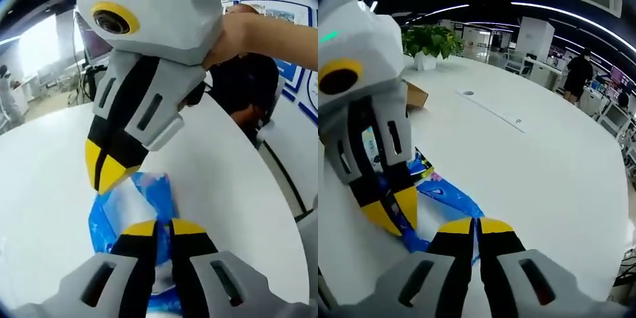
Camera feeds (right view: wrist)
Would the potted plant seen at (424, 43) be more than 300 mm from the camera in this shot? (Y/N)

Y

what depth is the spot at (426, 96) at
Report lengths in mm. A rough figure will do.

329 mm

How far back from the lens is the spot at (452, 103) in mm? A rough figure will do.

397 mm

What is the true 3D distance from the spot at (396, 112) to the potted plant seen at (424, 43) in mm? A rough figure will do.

714 mm

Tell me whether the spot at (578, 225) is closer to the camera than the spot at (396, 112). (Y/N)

N

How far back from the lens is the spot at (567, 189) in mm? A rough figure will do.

244 mm

